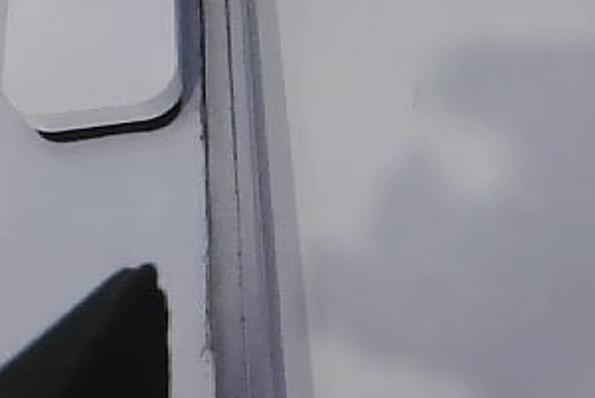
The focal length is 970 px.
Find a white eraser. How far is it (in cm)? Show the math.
Pixel: (91, 68)
Opposite edges: (8, 5), (176, 0)
Size in the image = √((176 − 8)² + (5 − 0)²) = 168 px
Actual size ≈ 6.3 cm
Distance = focal length × actual size / size in the image = 970 × 6.3 / 168 = 36.4 cm
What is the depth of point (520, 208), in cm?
36.4
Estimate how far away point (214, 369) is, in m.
0.313
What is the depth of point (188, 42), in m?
0.394
